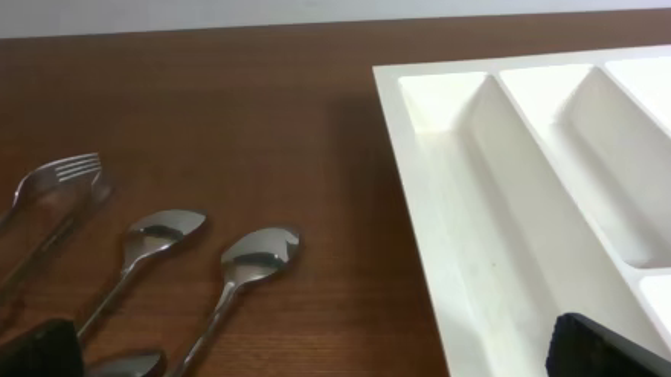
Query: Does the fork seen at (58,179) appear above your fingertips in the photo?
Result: Yes.
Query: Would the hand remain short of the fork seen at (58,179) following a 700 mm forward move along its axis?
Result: No.
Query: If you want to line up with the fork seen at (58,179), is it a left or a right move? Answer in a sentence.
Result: I'd say left.
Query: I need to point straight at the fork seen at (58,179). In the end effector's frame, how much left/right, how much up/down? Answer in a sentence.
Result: Move 210 mm left and 111 mm down.
